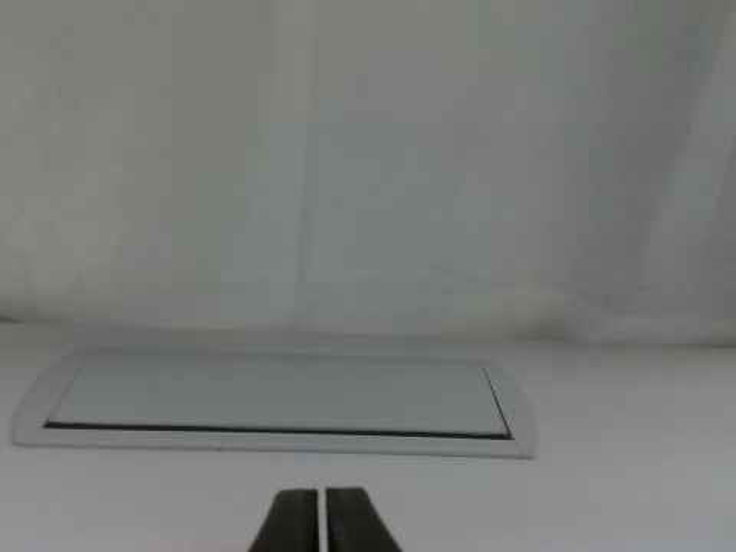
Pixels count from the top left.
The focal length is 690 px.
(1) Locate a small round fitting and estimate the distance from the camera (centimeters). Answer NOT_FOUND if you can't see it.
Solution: NOT_FOUND
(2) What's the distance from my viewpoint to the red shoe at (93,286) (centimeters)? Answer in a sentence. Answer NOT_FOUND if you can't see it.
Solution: NOT_FOUND
